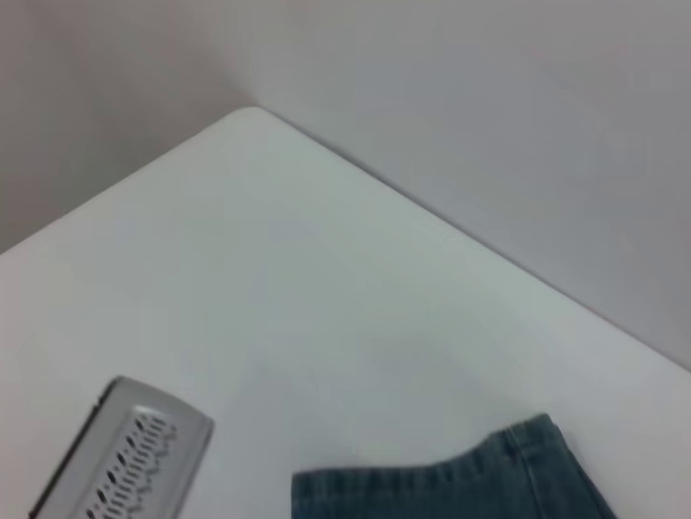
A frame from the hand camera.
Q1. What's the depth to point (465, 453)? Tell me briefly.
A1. Maybe 518 mm.

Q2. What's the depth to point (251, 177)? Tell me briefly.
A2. Maybe 802 mm.

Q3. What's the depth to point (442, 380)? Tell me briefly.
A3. Maybe 564 mm.

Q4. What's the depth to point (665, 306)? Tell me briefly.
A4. Maybe 478 mm.

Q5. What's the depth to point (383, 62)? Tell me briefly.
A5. Maybe 553 mm.

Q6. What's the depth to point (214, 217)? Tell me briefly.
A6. Maybe 773 mm.

